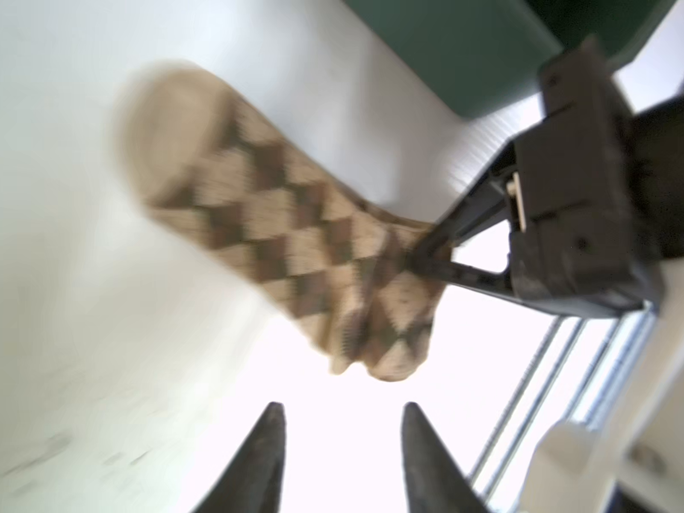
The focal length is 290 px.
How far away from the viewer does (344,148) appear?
0.181 metres

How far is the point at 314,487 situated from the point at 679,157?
0.794ft

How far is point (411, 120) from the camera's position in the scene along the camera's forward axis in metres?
0.185

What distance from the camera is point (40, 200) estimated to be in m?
0.161

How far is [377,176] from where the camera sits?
18.5 centimetres

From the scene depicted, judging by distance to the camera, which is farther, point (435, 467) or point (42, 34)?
point (42, 34)

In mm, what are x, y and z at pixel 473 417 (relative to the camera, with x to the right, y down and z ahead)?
(99, 112, 213)

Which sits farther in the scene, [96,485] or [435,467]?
[96,485]

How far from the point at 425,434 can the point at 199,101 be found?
19.0cm

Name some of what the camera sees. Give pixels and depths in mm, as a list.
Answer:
- argyle sock (282, 231): 173 mm

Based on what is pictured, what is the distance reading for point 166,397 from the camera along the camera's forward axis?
18.0 cm

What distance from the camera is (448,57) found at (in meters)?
0.149

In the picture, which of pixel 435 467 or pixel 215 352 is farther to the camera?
pixel 215 352

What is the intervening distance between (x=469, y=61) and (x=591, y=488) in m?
0.166

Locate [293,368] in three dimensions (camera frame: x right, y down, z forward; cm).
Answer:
(-3.2, 6.9, 19.0)

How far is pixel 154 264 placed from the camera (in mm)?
171

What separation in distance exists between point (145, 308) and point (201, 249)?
4.7cm

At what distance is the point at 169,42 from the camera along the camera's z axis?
163 mm
